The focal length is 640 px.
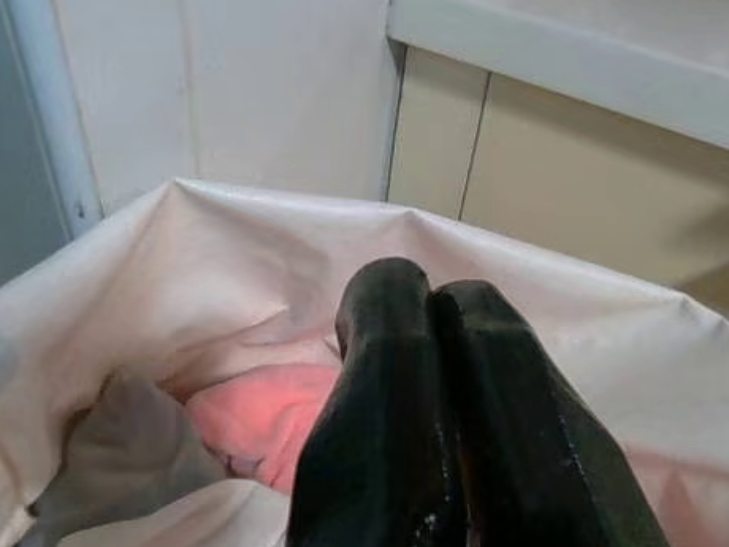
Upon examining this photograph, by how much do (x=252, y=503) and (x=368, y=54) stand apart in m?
0.27

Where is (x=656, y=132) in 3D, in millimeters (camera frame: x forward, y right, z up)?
(335, 154, 75)

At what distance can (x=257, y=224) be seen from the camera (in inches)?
11.10

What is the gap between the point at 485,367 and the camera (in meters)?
0.07

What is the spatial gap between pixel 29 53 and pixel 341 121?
21.0cm

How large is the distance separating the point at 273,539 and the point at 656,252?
258 millimetres

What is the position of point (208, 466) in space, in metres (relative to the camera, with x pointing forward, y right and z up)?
(0.295, -0.072, -0.088)

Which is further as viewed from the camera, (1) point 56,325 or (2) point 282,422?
(2) point 282,422

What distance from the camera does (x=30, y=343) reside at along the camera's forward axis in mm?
217

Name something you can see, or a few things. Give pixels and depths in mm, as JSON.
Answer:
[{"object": "pink cloth", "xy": [276, 411], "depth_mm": 338}, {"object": "grey cloth", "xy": [116, 452], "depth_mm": 284}]

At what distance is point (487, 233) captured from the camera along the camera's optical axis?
0.29m

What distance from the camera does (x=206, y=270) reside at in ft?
0.95

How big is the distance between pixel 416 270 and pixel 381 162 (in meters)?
0.37

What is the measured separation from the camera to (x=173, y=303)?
11.23 inches

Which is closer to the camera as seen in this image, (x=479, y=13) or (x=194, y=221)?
(x=194, y=221)

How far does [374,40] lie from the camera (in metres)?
0.39

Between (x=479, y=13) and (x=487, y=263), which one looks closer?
(x=487, y=263)

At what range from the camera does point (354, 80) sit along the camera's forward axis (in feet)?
1.29
